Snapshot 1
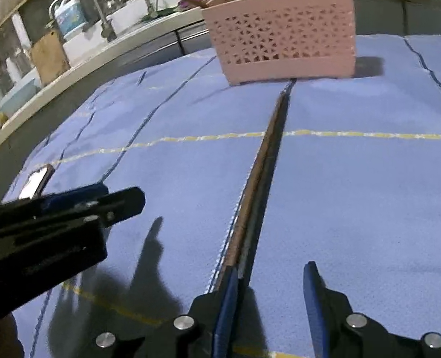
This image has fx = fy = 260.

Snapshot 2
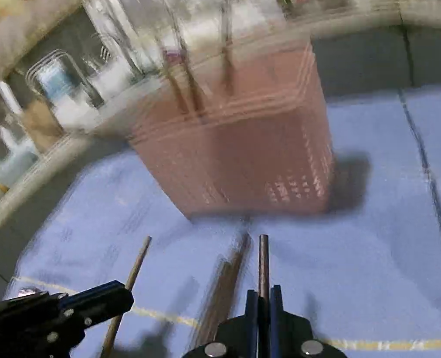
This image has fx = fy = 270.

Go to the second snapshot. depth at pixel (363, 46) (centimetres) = 61.4
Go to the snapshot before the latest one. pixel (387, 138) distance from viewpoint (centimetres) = 16.2
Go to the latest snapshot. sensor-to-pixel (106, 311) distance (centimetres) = 14.4
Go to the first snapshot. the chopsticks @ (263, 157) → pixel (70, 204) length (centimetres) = 14.2
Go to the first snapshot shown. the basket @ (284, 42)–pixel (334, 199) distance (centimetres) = 18.5
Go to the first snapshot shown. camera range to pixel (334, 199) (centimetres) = 14.2
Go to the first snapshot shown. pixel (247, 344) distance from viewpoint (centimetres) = 10.4
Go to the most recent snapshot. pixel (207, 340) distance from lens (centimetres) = 16.2
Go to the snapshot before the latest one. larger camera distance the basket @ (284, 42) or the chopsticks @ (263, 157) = basket
